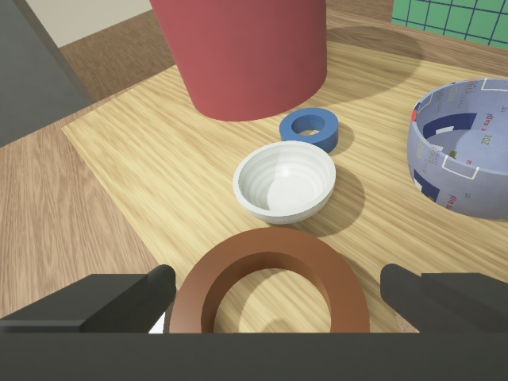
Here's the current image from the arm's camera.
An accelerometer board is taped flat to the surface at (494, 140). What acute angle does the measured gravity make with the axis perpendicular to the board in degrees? 0 degrees.
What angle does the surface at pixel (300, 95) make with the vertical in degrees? 1 degree.
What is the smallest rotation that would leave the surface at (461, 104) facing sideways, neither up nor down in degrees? 4 degrees.
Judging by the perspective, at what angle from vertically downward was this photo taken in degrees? 43 degrees.
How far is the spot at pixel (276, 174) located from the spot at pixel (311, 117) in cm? 7 centimetres.
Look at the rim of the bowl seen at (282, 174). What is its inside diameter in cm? 7 centimetres.
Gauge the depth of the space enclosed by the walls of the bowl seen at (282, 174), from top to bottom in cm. 3 centimetres.
